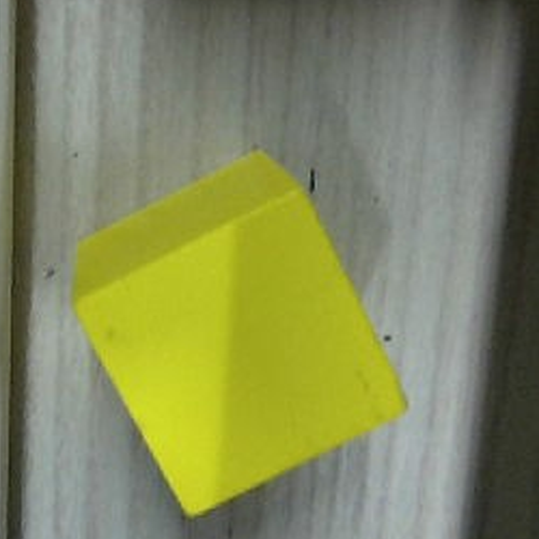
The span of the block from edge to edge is 5.1 centimeters.
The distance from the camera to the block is 20.0 centimeters.
